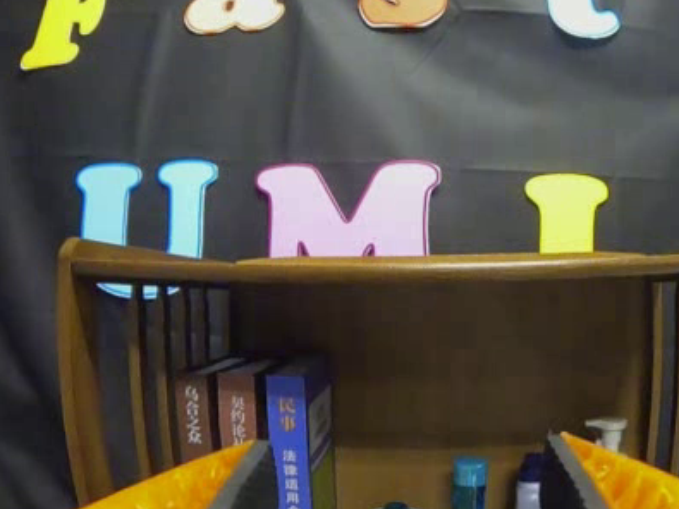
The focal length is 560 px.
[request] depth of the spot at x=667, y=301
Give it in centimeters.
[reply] 60.4 centimeters
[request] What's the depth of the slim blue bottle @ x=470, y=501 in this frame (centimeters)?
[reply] 56.1 centimeters
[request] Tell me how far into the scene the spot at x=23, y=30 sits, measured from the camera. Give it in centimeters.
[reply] 114.8 centimeters
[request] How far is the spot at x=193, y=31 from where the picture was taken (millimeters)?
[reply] 1097 millimeters
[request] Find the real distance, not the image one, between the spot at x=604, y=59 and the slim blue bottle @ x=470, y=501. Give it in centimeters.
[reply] 96.6 centimeters
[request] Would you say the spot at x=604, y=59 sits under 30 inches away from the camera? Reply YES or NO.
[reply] NO
